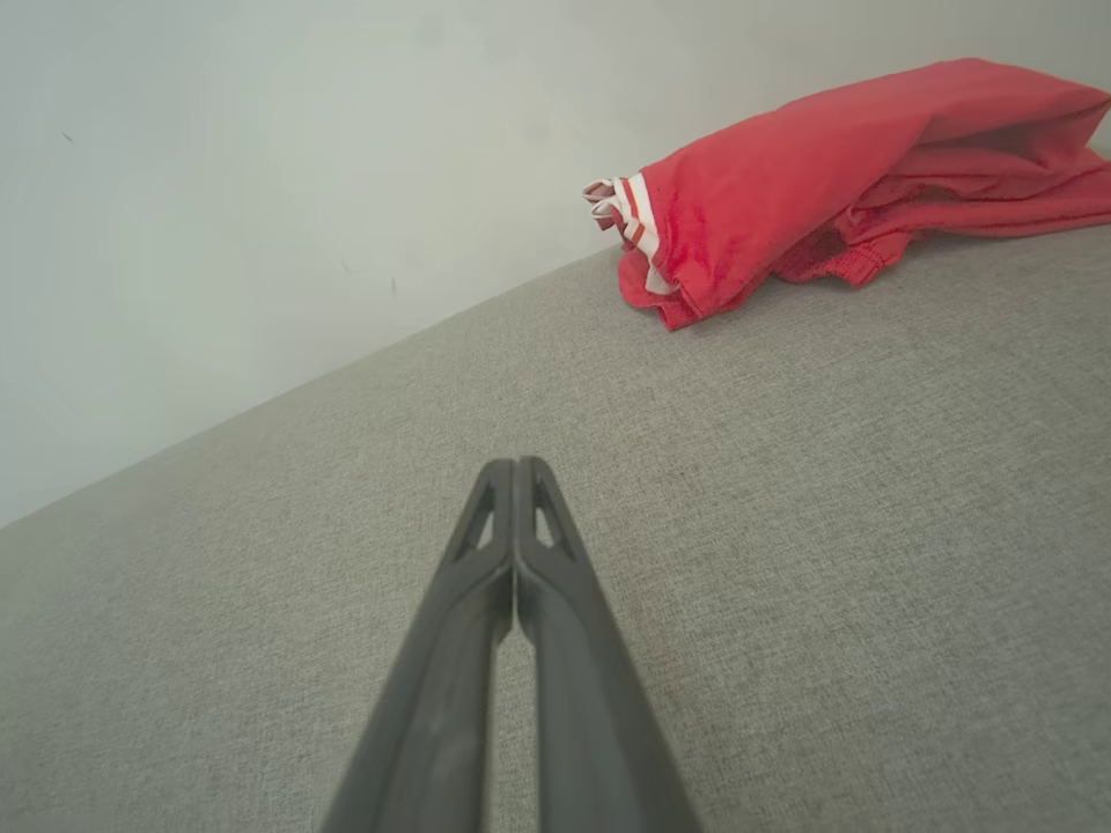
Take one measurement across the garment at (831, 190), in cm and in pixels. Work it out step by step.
True span: about 20.4 cm
Edges: (623, 241), (1098, 126)
Span in pixels = sqrt((1098 - 623)^2 + (241 - 126)^2) = 489 px
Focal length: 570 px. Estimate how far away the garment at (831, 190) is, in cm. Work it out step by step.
Distance = focal length * true span / span in pixels = 570 * 20.4 / 489 = 23.8 cm
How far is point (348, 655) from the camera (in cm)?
21.4
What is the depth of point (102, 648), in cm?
27.6
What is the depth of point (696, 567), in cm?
18.8
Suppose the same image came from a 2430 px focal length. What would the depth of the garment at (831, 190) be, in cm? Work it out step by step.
Distance = focal length * true span / span in pixels = 2430 * 20.4 / 489 = 101.4 cm
